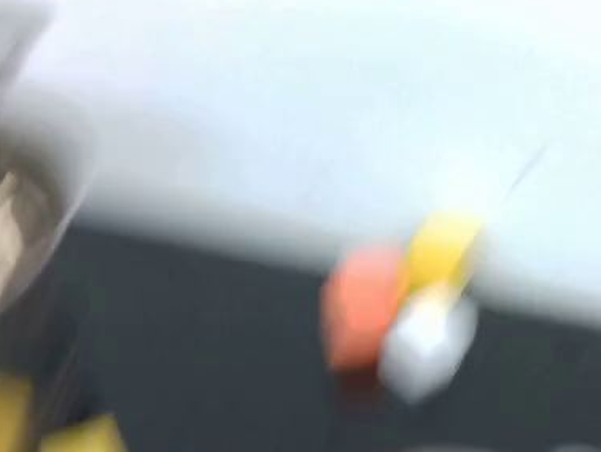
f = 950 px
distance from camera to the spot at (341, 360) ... 60.3 centimeters
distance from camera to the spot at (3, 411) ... 49.5 centimeters
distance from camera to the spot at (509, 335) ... 61.8 centimeters
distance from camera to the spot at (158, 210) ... 73.7 centimeters
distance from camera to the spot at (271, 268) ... 67.9 centimeters
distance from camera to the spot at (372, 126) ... 63.8 centimeters
